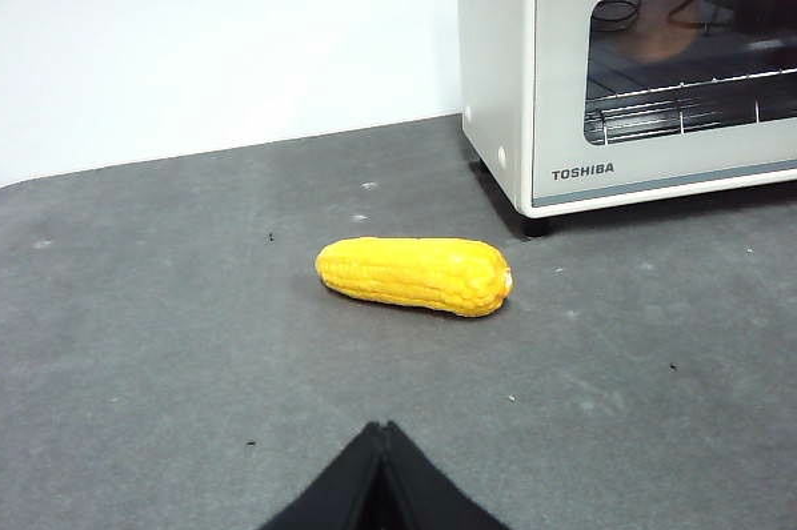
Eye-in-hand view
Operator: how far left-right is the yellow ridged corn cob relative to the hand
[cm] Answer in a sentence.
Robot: My estimate is 3.5 centimetres to the right.
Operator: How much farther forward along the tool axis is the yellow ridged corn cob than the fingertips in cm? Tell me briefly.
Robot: 23.2 centimetres along the approach axis.
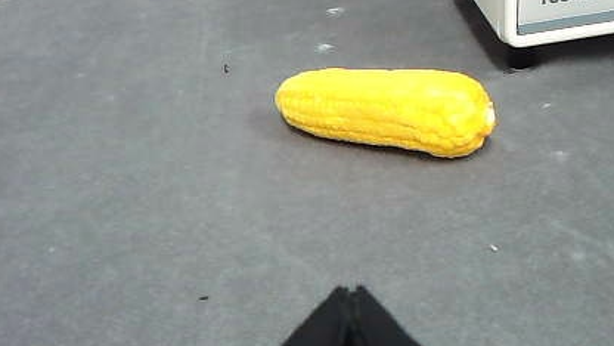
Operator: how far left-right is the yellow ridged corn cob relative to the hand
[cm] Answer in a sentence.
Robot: My estimate is 4.4 centimetres to the right.
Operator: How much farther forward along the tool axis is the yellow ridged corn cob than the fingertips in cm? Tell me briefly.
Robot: 22.6 centimetres along the approach axis.
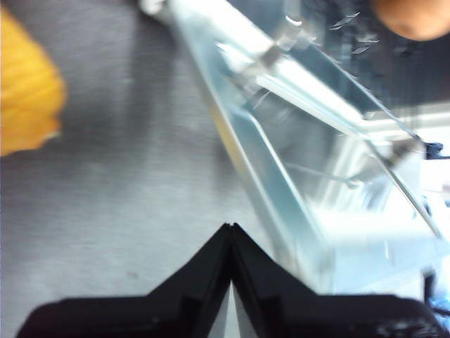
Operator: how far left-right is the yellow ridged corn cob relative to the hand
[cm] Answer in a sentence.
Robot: My estimate is 8.0 centimetres to the left.
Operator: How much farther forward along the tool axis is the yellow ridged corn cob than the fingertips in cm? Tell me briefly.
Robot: 2.7 centimetres along the approach axis.
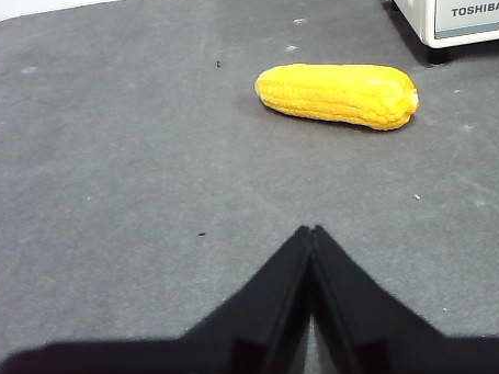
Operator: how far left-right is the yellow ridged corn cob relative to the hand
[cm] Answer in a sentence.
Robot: My estimate is 4.4 centimetres to the right.
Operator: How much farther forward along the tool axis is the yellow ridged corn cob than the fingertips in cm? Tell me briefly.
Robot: 22.6 centimetres along the approach axis.
